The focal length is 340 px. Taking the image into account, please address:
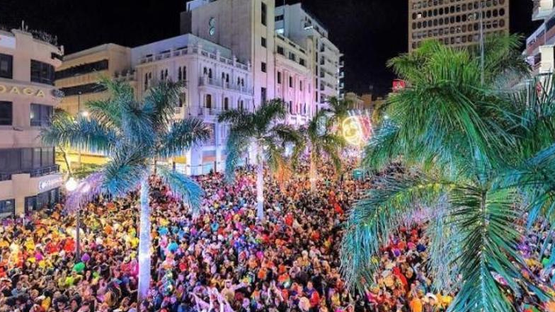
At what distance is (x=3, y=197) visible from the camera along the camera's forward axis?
10.6m

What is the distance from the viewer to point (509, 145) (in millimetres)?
4326

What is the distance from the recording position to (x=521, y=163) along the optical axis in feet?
12.5

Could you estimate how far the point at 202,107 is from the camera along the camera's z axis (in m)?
32.9

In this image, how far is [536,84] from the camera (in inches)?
183

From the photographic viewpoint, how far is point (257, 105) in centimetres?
4235

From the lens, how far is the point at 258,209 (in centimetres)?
1512

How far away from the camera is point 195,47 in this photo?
32.5 metres

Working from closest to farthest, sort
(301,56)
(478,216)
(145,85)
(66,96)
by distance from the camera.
(478,216) < (145,85) < (66,96) < (301,56)

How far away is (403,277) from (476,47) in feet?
37.7

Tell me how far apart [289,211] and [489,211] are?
11630 mm

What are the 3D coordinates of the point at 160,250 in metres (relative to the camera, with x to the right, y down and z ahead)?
(-3.78, 3.04, 11.01)

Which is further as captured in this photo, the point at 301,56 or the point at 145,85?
the point at 301,56

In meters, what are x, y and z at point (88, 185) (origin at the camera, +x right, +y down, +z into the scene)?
(-4.55, 0.72, 8.24)

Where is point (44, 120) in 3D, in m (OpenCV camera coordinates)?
(-12.22, -1.86, 17.94)

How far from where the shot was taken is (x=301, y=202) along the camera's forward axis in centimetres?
1750

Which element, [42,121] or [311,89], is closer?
[42,121]

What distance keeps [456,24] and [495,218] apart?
8477 cm

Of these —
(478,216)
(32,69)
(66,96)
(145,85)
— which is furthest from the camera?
(66,96)

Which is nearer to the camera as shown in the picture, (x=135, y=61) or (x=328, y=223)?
(x=328, y=223)

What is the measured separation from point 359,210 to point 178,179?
562 cm

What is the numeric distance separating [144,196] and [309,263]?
489cm

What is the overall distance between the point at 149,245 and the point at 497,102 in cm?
835
